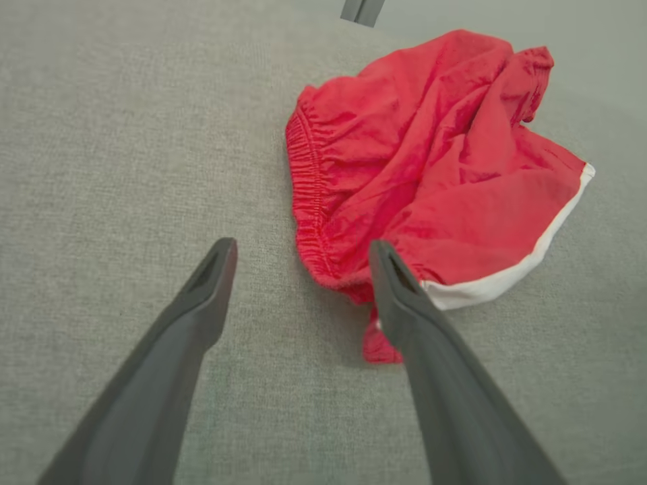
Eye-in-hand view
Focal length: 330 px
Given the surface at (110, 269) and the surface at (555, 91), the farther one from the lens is the surface at (555, 91).
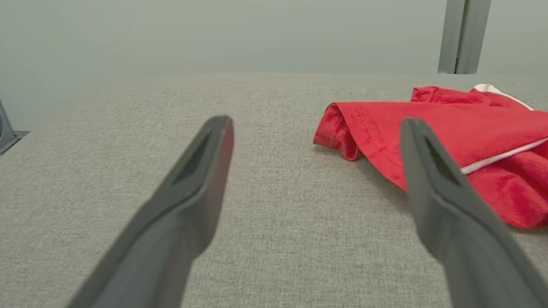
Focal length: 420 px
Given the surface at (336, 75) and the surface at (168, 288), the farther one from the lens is the surface at (336, 75).
